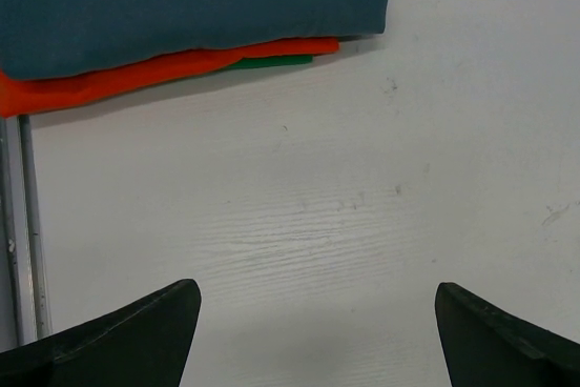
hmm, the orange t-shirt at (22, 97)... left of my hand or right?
left
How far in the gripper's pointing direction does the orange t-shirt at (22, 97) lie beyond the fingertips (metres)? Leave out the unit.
0.172
